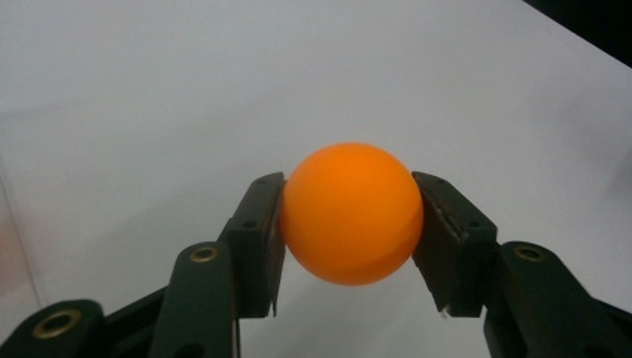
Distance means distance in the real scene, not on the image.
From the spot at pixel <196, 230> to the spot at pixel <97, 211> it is 51 mm.
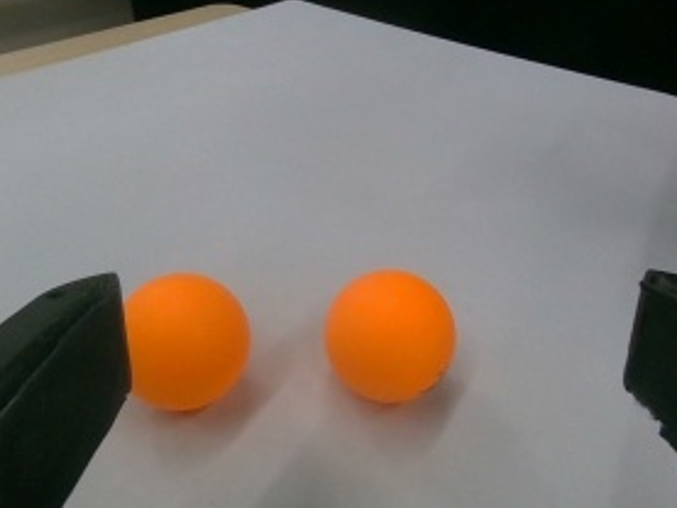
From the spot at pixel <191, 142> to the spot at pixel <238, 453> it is 190 mm.
